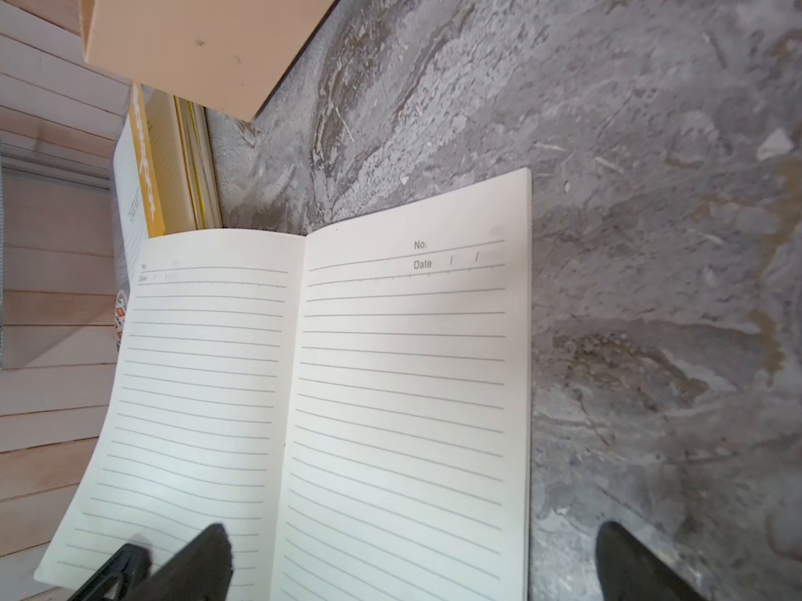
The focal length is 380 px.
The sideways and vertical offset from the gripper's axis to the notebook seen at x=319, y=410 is 58 millimetres left and 47 millimetres down.
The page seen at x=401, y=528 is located 87 millimetres from the end effector's fingertips.
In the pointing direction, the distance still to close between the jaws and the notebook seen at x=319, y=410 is 113 millimetres.
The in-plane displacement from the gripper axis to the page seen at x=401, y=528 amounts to 8 millimetres left and 66 millimetres down.
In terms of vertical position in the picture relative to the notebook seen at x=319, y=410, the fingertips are further down.
